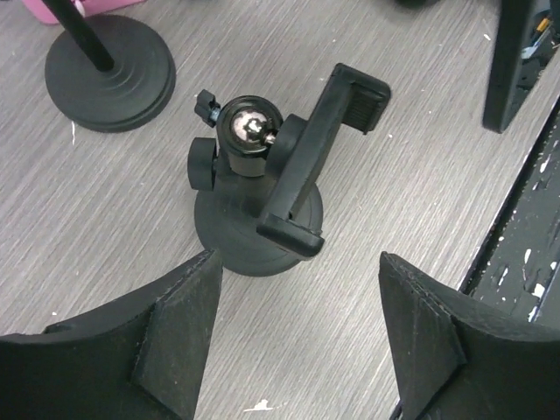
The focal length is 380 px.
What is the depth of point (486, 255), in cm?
35.8
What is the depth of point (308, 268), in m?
0.34
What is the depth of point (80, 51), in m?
0.34
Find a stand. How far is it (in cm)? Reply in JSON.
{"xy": [110, 89], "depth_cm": 33.2}
